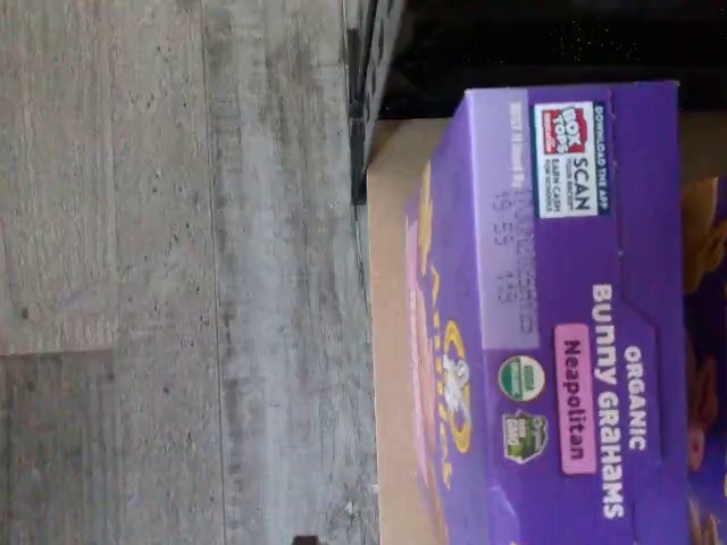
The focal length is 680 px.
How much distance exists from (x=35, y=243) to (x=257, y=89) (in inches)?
6.29

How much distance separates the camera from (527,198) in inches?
5.81

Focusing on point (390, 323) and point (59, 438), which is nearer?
point (390, 323)

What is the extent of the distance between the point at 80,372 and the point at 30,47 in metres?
0.196

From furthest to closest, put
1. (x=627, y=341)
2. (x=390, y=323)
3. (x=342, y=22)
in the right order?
(x=342, y=22) > (x=390, y=323) > (x=627, y=341)

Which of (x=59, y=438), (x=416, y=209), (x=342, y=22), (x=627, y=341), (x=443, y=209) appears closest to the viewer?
(x=627, y=341)

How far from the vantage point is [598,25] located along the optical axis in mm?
285

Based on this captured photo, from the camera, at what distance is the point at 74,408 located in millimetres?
402

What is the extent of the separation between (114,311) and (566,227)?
32.5 cm

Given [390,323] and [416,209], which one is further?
[390,323]

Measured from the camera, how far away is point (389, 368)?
34.8cm

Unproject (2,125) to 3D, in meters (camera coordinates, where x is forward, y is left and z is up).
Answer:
(0.407, 0.219, 0.094)

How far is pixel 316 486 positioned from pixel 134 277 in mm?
165

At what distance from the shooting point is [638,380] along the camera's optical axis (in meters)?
0.146

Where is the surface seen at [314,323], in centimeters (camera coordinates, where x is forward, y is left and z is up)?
(41.6, 3.6, -2.3)

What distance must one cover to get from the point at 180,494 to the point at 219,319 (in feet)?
0.343

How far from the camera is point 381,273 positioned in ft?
1.146

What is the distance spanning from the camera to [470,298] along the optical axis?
15.5 cm

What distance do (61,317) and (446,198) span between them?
0.302 m

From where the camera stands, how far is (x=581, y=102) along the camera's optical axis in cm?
14.8

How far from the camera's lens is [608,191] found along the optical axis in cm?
14.8

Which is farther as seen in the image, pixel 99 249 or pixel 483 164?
pixel 99 249

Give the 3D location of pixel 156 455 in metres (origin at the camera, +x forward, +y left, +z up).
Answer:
(0.404, 0.127, -0.100)
